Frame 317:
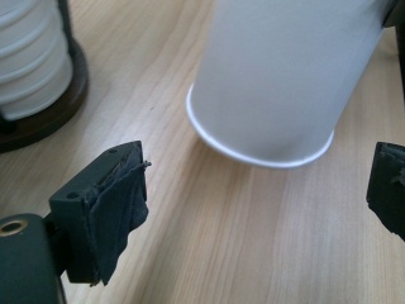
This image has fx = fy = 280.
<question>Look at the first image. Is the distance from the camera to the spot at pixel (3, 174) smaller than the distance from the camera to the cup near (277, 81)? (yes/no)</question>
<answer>No</answer>
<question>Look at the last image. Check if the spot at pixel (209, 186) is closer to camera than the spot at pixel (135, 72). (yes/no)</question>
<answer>Yes</answer>
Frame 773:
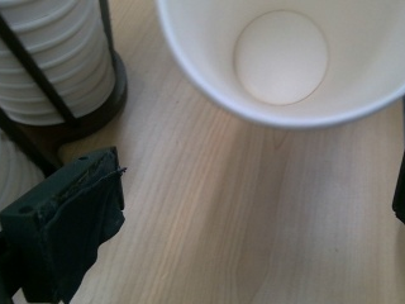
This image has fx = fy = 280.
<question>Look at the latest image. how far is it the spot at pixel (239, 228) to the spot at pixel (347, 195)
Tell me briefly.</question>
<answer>About 100 millimetres, straight-line.</answer>
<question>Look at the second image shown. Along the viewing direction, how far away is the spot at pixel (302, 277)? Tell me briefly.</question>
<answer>Roughly 193 millimetres from the viewpoint.</answer>
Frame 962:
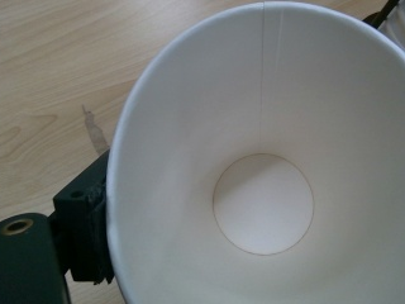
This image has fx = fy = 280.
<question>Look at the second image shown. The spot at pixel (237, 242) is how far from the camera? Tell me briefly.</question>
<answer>I'd estimate 199 millimetres.</answer>
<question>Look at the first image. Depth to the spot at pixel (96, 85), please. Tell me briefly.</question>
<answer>About 197 millimetres from the camera.</answer>
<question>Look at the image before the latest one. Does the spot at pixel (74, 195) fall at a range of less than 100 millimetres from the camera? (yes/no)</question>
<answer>Yes</answer>
